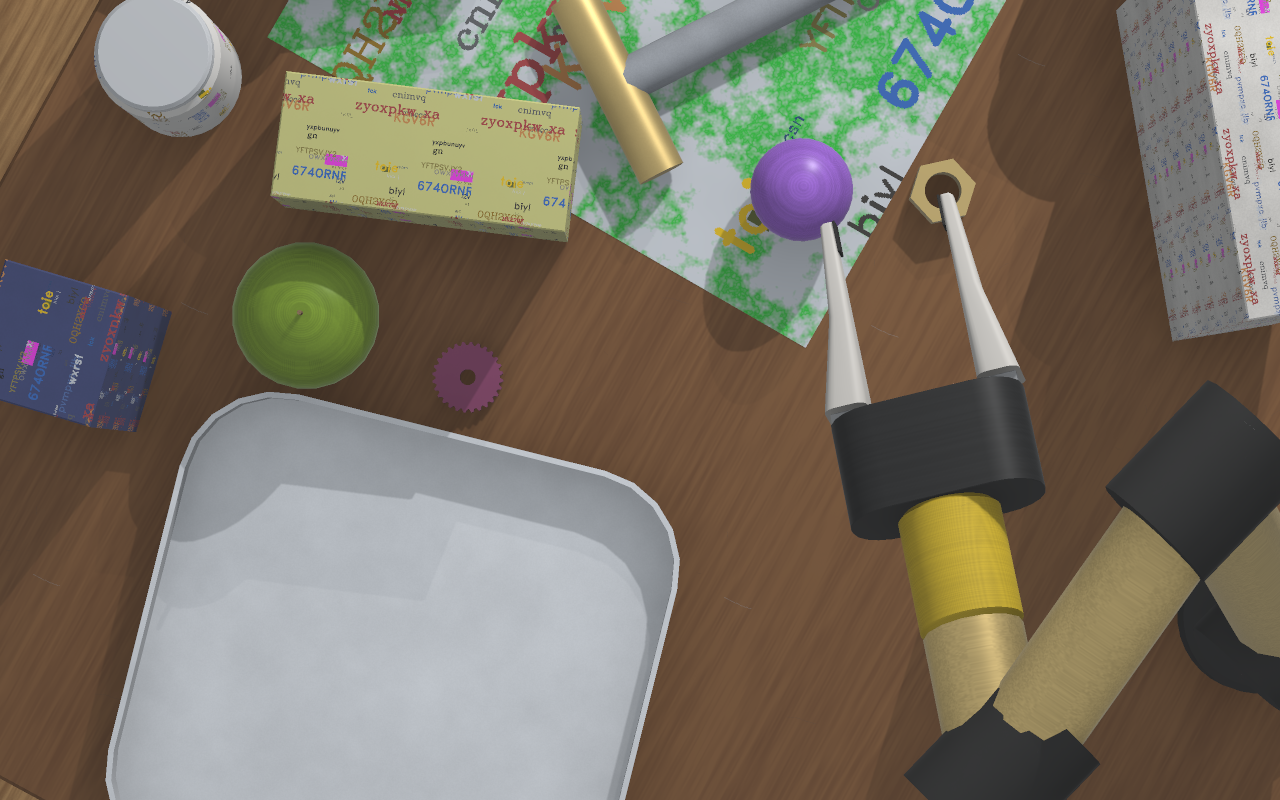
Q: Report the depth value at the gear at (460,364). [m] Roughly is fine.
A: 2.4
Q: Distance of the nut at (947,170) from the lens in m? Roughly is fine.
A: 2.4
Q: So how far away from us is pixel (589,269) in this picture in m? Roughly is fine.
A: 2.4
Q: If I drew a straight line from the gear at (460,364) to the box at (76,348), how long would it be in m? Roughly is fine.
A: 0.3
